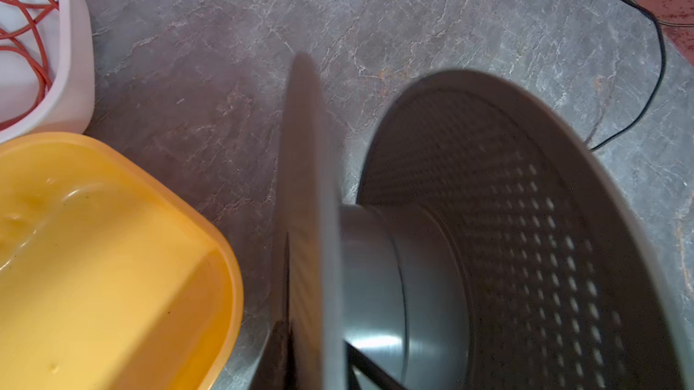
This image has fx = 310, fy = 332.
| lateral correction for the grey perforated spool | right |
